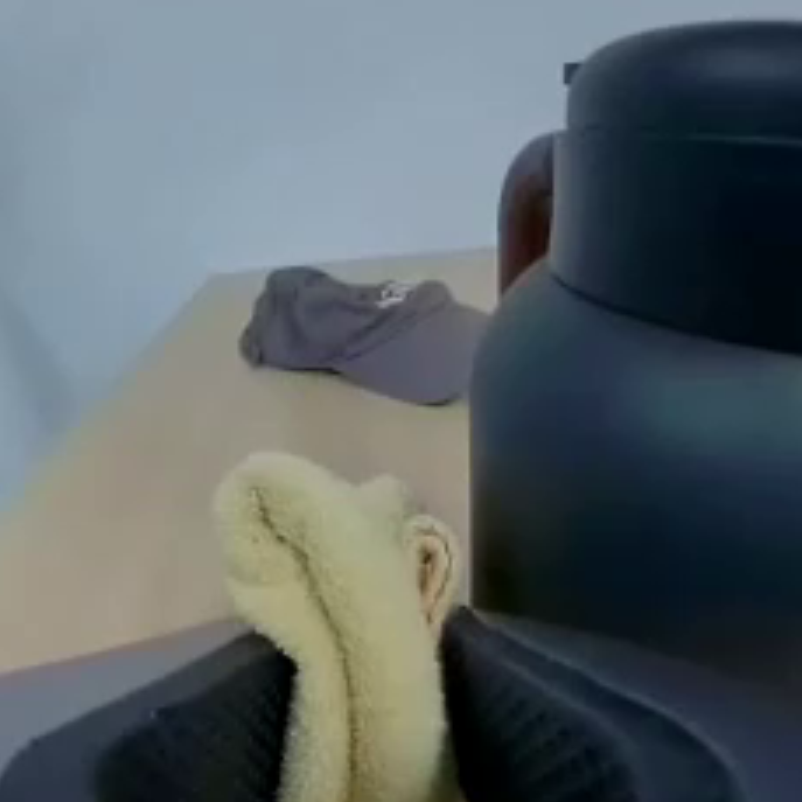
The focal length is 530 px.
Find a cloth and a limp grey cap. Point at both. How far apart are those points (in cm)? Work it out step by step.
Cloth: pixel (348, 576), depth ≈ 8.7 cm
Limp grey cap: pixel (404, 341), depth ≈ 44.6 cm
Offset across the image ≈ 5.5 cm
Depth offset = 44.6 − 8.7 = 35.9 cm
Distance = √(offset across the image² + depth offset²) = √(5.5² + 35.9²) = 36.3 cm
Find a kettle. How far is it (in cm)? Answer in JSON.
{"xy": [754, 432], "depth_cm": 7.3}
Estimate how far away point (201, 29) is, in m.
0.765
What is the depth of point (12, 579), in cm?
27.9
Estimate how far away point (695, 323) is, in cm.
8.3
